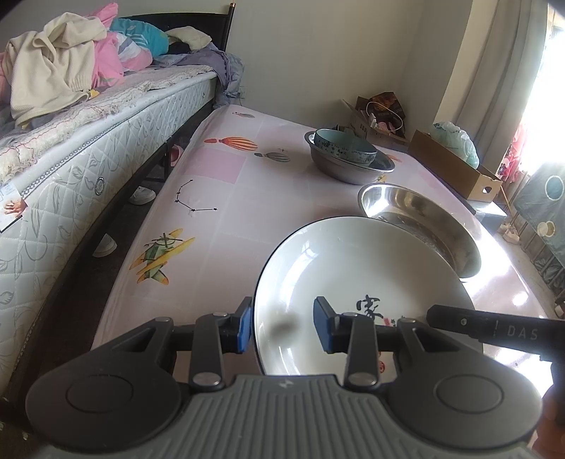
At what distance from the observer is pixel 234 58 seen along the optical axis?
4.504 ft

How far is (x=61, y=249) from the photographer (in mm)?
379

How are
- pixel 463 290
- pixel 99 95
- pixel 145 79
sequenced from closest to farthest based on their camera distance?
pixel 463 290 → pixel 99 95 → pixel 145 79

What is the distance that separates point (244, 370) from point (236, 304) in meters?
0.060

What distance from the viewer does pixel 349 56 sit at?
1.542 m

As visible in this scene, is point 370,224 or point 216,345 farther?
point 370,224

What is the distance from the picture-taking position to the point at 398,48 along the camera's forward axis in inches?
57.35

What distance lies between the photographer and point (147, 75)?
32.21 inches

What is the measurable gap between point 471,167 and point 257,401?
106.8cm

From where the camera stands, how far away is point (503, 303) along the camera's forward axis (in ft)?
0.924

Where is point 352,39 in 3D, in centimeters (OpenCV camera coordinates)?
(49.9, -147.0, 145.0)

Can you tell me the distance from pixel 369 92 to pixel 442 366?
6.975ft

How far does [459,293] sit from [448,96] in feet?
5.289

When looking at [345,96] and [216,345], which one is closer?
[216,345]

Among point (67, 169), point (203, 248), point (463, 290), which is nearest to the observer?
point (463, 290)

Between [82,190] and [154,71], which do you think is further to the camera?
[154,71]

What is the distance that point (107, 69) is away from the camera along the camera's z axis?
601mm

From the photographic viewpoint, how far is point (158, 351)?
69 millimetres

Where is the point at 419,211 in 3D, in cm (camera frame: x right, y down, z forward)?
(21.5, -4.8, 37.8)

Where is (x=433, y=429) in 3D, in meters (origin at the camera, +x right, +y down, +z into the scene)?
(0.032, 0.040, 0.039)

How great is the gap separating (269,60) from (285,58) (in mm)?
120

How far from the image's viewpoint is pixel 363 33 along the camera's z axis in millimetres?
1411

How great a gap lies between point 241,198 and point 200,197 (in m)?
0.052
